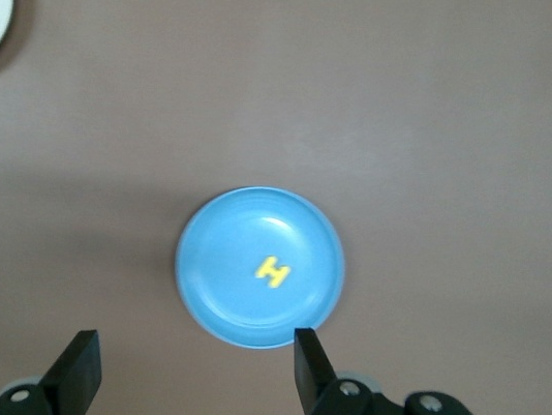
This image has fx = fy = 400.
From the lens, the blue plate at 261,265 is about 49.5 cm away.
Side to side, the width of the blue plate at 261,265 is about 20.0 cm.
